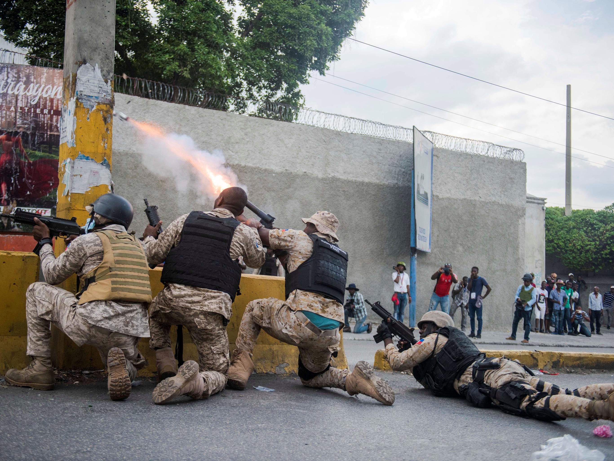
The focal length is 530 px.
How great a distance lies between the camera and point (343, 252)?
4.57 meters

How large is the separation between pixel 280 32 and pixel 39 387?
47.6ft

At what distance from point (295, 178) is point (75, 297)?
10.1 metres

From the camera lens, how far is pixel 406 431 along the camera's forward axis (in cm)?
343

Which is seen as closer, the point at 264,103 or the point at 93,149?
the point at 93,149

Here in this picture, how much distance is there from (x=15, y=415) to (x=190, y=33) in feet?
43.1

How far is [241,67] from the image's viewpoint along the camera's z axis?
1546cm

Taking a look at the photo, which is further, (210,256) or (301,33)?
(301,33)

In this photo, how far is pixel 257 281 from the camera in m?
5.26

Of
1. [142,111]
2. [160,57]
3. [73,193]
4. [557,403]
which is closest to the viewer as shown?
[557,403]

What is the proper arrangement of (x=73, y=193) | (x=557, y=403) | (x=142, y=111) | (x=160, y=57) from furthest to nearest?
1. (x=160, y=57)
2. (x=142, y=111)
3. (x=73, y=193)
4. (x=557, y=403)

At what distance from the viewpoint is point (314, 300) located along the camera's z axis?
4252mm

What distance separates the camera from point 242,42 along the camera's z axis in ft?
50.0

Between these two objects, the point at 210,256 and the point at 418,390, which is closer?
the point at 210,256

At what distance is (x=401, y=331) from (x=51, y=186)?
922 cm

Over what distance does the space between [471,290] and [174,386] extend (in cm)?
988

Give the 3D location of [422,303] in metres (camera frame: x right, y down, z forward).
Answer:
(3.29, 2.08, 15.07)

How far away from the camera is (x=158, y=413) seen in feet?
10.8

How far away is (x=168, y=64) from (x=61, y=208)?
10196 mm

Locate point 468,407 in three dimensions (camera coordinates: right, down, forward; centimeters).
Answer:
(135, 148, 441)

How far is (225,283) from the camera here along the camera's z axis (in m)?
4.12

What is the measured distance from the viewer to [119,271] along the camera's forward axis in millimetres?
3684

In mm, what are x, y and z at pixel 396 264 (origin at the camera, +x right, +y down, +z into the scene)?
(2481, 943, 14590)
